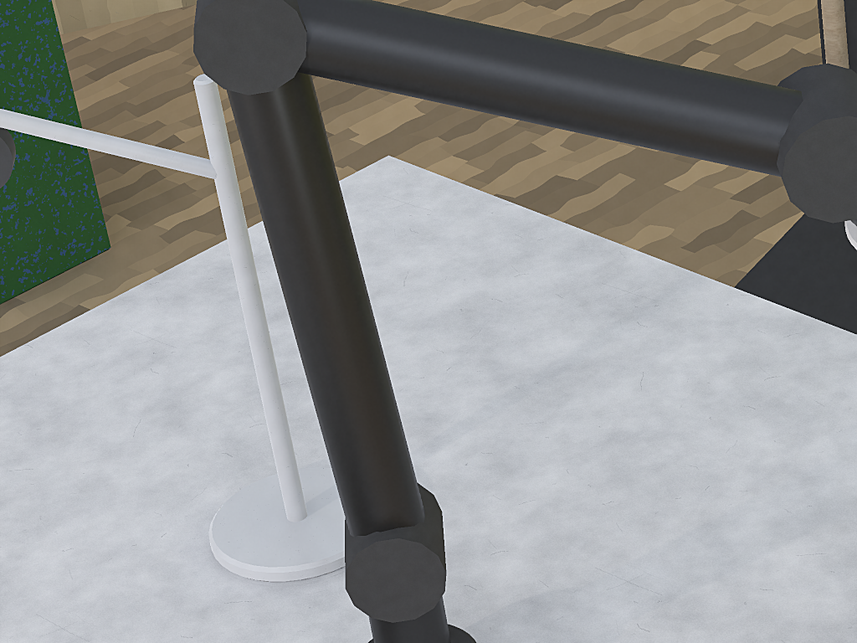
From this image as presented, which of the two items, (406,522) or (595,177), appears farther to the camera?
(595,177)

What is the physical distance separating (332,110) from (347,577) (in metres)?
3.002

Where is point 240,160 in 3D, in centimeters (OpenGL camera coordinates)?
(-32.6, 28.0, -455.0)

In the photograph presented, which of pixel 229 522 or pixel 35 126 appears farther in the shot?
pixel 229 522

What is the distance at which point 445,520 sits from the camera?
6.571ft

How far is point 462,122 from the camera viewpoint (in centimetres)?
454.6

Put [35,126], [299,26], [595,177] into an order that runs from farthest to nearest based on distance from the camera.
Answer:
[595,177]
[35,126]
[299,26]

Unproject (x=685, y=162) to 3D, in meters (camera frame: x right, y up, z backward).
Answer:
(0.420, 0.261, -4.288)

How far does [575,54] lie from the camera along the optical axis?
1.520m

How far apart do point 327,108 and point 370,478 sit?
9.926 ft

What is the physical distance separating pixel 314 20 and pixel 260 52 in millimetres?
37

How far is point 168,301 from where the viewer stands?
237.7cm

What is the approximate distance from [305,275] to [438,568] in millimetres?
230

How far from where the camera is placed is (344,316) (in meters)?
1.641

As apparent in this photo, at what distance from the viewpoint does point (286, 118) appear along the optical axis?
1.572m

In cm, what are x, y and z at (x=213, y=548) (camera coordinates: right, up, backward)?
(-16.4, -17.3, -199.7)

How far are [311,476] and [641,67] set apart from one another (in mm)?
644

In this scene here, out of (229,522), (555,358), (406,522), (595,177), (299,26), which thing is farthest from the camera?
(595,177)

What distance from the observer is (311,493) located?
2038 mm

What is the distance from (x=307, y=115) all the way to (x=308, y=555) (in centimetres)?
48.8

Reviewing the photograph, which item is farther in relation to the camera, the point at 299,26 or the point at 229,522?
the point at 229,522

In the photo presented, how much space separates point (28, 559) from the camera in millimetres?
2043

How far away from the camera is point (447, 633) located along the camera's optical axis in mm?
1787
